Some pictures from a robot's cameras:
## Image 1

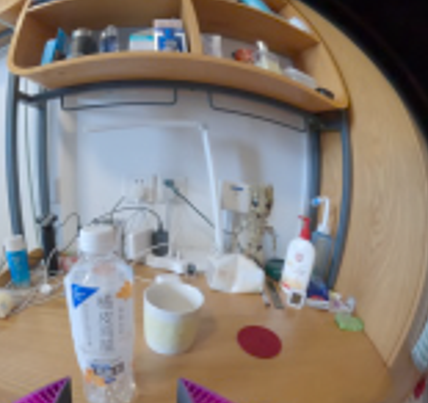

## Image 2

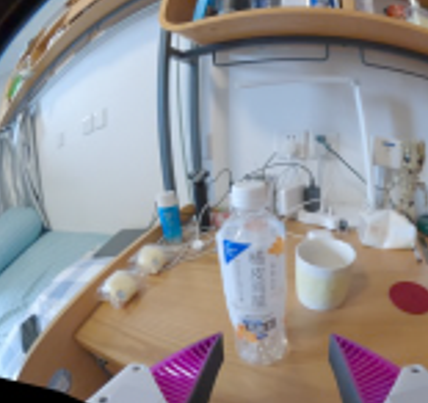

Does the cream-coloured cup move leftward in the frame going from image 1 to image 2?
no
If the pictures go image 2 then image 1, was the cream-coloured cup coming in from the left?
no
